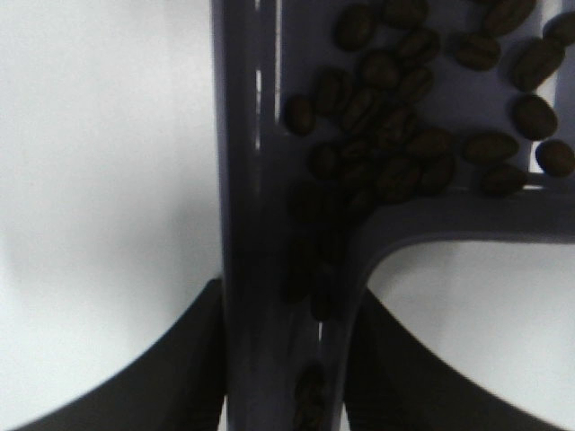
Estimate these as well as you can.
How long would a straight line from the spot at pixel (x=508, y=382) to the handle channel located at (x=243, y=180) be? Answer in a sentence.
Between the spot at pixel (x=508, y=382) and the handle channel located at (x=243, y=180), the distance is 9.8 centimeters.
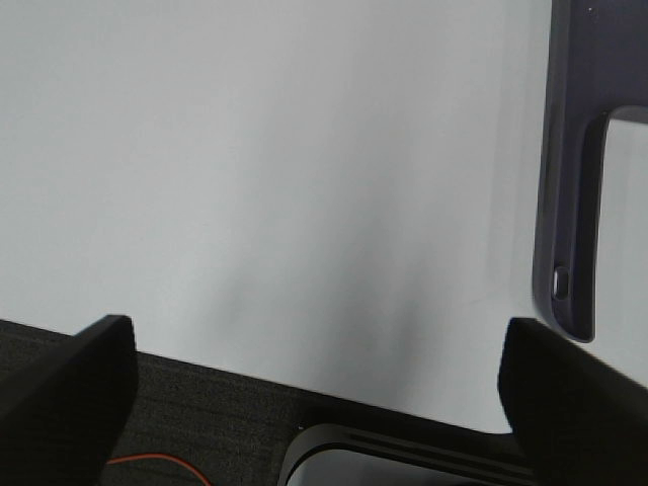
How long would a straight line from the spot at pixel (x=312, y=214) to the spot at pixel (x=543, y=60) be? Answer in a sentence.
Between the spot at pixel (x=312, y=214) and the spot at pixel (x=543, y=60), the distance is 17.0 centimeters.
